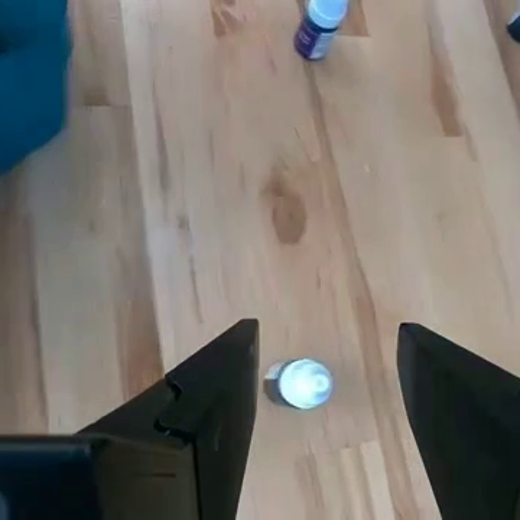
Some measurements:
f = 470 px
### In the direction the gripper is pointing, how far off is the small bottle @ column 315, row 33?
about 6.3 inches

